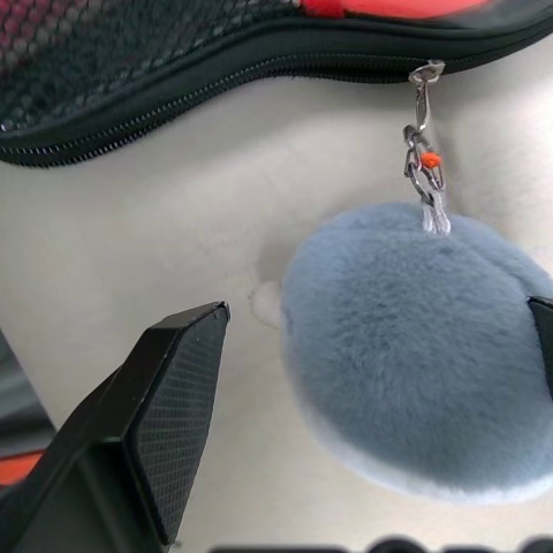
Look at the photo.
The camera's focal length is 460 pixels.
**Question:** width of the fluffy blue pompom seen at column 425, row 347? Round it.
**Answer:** 0.06 m

